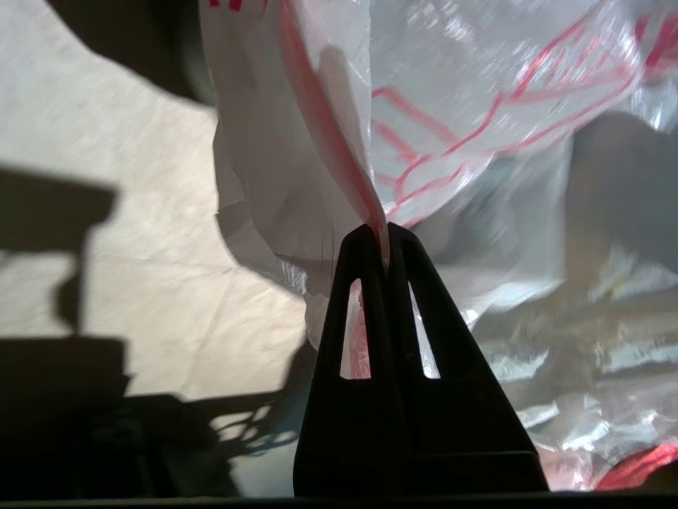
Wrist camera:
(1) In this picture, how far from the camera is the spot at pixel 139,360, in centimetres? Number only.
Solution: 59.5
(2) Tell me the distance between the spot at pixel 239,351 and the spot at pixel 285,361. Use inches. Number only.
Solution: 3.8
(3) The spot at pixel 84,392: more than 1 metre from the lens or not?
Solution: No
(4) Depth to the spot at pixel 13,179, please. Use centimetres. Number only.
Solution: 39.5
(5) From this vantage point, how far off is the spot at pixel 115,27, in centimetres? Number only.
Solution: 37.0
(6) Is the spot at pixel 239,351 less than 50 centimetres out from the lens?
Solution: No
